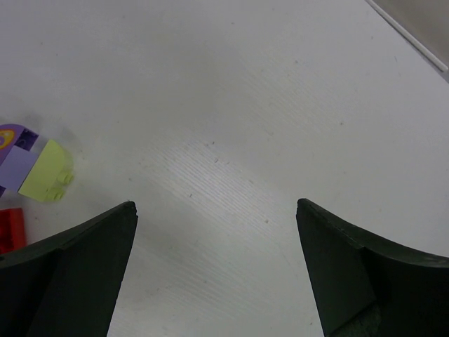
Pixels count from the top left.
(1) If the end effector travels 3 centimeters straight along where it's pointed, does it stop short of the pale yellow-green lego at pixel [50, 175]?
1. No
2. Yes
Solution: 2
(2) would 7.4 centimeters of forward travel leave the gripper short of the lilac brick at pixel [16, 166]
1. Yes
2. No
Solution: 2
(3) Does the lilac brick at pixel [16, 166] appear on the left or right relative to the tool tip?
1. right
2. left
Solution: 2
